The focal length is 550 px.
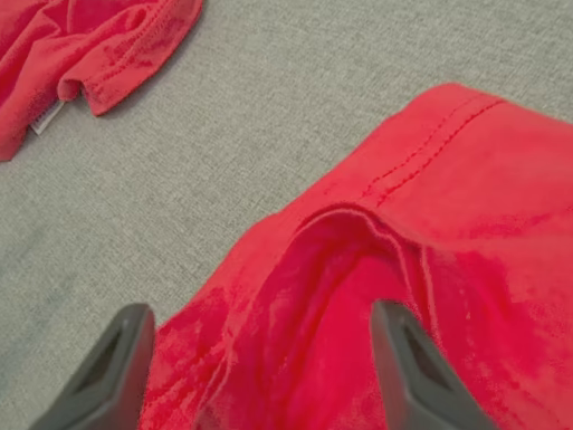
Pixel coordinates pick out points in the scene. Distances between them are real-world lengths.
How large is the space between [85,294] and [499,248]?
0.159 m

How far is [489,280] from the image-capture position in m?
0.145

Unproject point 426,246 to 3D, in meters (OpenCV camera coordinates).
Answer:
(0.036, 0.008, 0.145)

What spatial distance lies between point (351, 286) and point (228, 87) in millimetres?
119

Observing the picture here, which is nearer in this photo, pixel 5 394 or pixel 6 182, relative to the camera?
pixel 5 394

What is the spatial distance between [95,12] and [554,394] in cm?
25.9

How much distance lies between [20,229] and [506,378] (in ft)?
0.738

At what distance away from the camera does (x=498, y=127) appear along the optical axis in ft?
0.562

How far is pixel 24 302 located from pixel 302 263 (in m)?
0.150

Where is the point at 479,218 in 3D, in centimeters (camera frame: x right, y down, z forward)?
(5.3, 0.1, 15.7)

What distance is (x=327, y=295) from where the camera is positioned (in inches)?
6.14

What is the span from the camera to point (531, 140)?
0.543 ft

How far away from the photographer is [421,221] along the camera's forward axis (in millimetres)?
161

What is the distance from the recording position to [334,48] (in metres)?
0.224

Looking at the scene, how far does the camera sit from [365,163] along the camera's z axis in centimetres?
18.2

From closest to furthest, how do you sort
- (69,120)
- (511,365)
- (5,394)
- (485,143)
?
(511,365)
(485,143)
(5,394)
(69,120)

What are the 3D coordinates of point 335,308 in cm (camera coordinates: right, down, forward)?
(1.4, 2.7, 15.4)

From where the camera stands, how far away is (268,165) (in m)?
0.208

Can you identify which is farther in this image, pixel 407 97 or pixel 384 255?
pixel 407 97

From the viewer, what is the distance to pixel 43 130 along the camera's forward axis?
11.25 inches

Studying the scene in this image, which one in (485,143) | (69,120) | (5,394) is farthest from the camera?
(69,120)

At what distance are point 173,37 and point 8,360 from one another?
16.3 centimetres

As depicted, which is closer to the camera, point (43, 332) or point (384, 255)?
point (384, 255)
